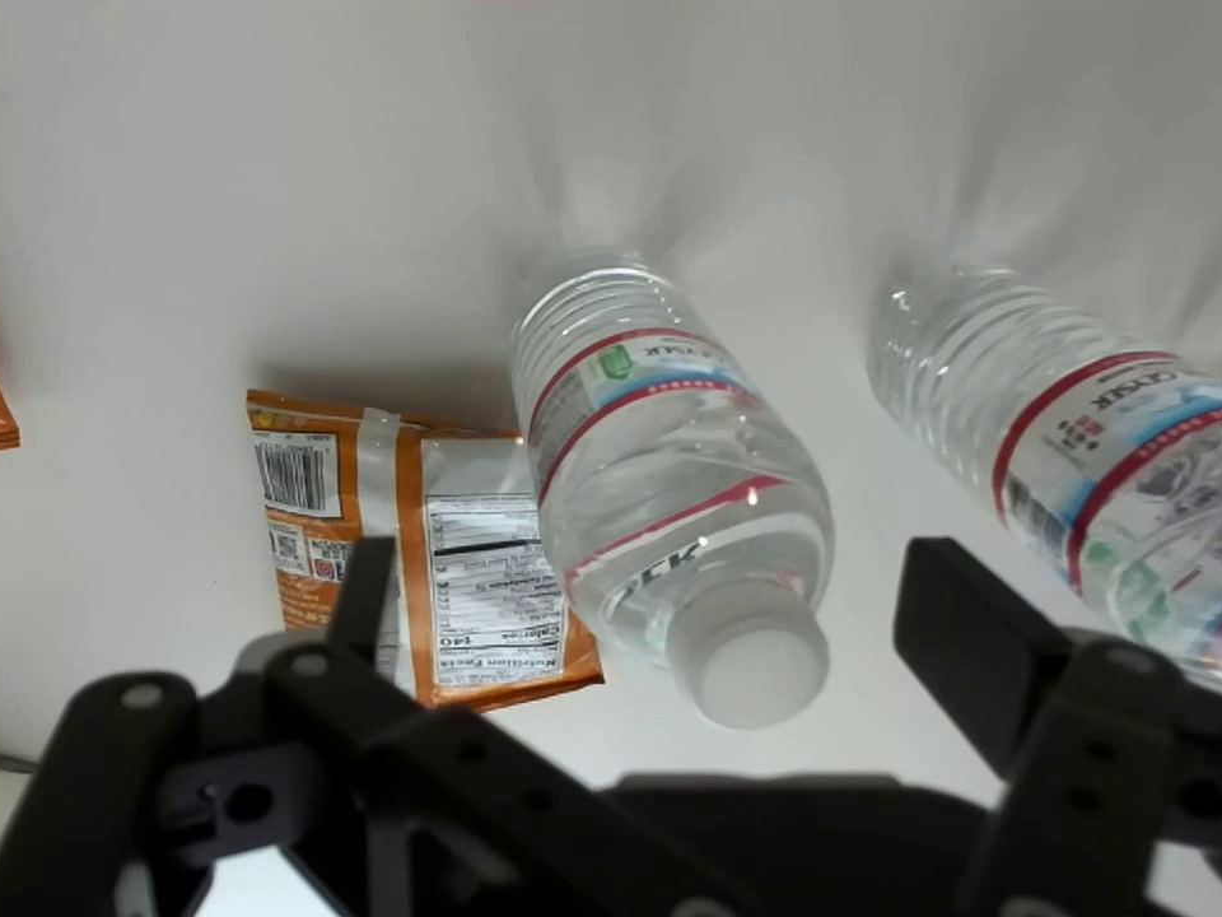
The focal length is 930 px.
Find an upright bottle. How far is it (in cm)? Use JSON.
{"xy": [675, 438], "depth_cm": 20.2}
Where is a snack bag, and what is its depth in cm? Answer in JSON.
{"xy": [490, 575], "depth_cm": 35.3}
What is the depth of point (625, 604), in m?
0.196
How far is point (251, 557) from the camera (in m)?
0.387
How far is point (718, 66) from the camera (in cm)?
30.5
